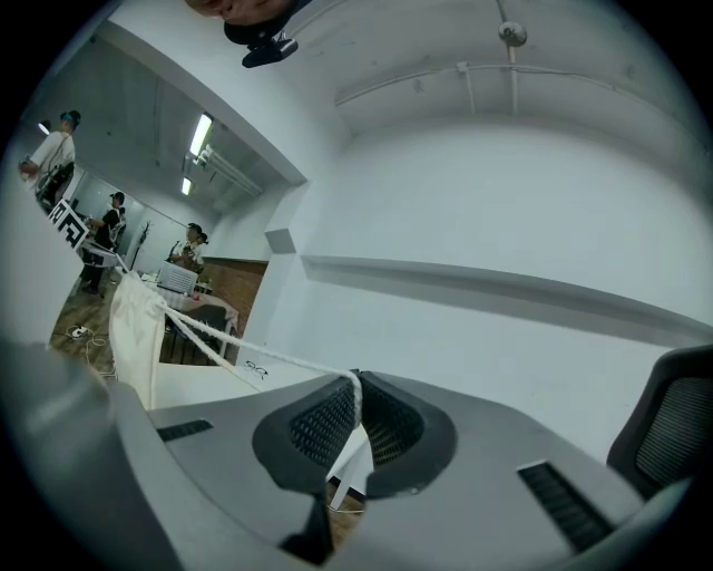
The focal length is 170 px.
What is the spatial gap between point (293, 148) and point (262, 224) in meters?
1.29

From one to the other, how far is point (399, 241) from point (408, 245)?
0.06 meters

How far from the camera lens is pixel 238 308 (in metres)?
2.00

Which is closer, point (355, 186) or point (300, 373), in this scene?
point (300, 373)

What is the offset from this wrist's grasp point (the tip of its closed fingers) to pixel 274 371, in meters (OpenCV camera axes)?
(-0.407, 0.380, 0.621)

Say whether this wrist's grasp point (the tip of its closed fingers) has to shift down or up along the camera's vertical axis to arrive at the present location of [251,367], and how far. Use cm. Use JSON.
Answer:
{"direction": "down", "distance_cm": 33.3}

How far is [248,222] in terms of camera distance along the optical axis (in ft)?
8.23

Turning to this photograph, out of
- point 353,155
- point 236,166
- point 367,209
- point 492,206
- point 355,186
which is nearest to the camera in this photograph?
point 492,206

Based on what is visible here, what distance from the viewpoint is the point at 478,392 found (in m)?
0.60

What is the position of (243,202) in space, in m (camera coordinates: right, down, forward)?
(-2.776, -1.984, 3.361)

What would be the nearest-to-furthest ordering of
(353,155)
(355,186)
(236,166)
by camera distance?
(355,186)
(353,155)
(236,166)

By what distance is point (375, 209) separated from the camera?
107.9 centimetres

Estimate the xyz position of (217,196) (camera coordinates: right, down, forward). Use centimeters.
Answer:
(-407.9, -254.5, 370.0)

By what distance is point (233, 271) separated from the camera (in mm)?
2509

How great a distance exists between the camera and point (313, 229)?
4.439 ft

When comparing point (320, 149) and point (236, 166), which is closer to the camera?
point (320, 149)

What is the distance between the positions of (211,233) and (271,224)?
17.667 feet

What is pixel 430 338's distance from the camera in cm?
80.5

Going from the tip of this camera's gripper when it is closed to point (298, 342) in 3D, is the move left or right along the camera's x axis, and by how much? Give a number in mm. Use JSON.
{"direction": "left", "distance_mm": 464}

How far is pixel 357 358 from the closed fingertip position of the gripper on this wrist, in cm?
94.4

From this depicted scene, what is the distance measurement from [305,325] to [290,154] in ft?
4.68

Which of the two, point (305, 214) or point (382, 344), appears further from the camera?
point (305, 214)

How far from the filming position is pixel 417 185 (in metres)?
0.98

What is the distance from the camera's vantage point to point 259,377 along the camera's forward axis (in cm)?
61.9

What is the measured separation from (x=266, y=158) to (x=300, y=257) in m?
0.95

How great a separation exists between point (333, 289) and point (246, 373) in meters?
0.78

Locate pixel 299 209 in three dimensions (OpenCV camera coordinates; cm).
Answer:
(-47.8, -60.9, 125.0)
